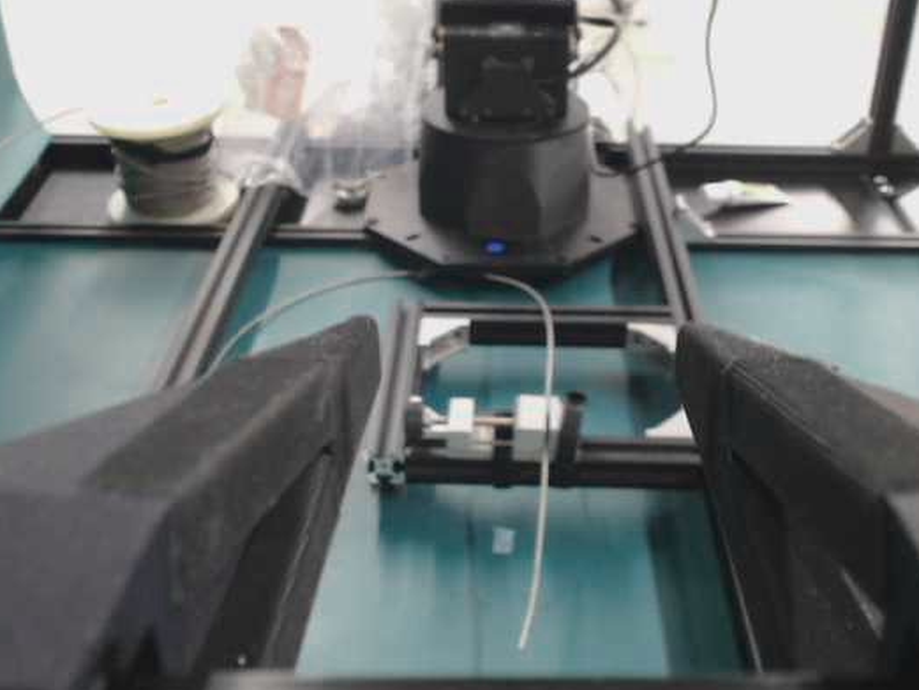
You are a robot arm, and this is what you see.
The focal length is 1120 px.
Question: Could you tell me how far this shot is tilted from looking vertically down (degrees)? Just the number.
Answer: 58

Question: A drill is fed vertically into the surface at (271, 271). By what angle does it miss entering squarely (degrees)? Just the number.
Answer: 0

